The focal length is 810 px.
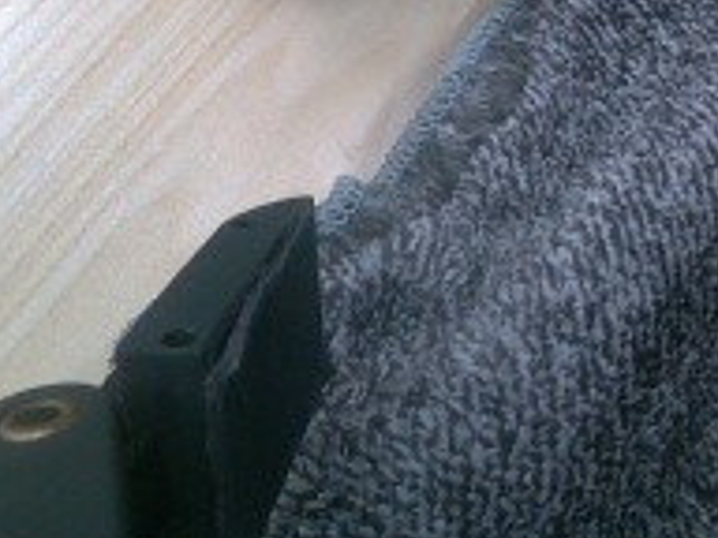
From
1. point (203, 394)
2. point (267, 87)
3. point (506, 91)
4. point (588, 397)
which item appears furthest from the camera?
point (267, 87)

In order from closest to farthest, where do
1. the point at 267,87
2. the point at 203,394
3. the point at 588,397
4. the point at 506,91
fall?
the point at 203,394, the point at 588,397, the point at 506,91, the point at 267,87

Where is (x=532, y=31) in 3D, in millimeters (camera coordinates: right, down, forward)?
(30, -41, 136)

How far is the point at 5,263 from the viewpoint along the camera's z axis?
15.6cm

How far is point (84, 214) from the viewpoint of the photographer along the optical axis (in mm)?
159

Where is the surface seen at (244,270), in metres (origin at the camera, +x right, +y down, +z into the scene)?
(-0.011, 0.000, 0.082)

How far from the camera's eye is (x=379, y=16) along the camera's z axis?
0.175 meters

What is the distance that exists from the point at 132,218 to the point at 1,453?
3.80 inches

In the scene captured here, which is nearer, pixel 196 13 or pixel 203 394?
pixel 203 394

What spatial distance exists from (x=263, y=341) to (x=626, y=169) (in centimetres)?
5.0

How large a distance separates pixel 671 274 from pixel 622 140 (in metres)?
0.022

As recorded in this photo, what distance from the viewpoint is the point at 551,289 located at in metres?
0.094

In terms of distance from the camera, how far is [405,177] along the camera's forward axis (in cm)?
12.7

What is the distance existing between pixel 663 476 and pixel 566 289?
0.024 m

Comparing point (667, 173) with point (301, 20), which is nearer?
point (667, 173)

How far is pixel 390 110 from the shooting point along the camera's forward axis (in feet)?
0.540

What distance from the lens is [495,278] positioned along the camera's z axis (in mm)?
100

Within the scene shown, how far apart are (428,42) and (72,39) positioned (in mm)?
75

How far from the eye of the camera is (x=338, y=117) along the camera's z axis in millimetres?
165

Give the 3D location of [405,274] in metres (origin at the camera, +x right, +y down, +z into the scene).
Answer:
(0.006, 0.001, 0.105)

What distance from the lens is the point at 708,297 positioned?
0.094m

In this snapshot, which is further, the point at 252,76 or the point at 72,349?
the point at 252,76
